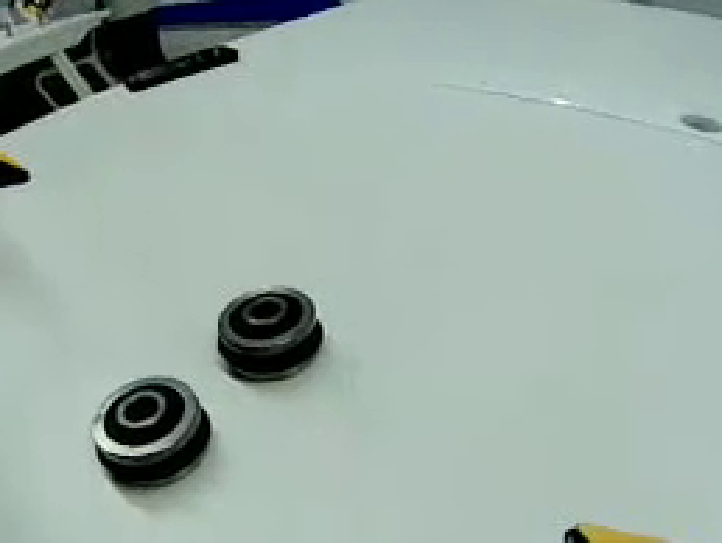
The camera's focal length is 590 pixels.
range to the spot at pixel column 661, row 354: 0.227 m
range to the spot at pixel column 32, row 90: 1.946 m
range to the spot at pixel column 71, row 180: 0.451 m
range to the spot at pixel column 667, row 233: 0.299 m
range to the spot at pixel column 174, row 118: 0.551 m
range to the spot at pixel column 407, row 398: 0.222 m
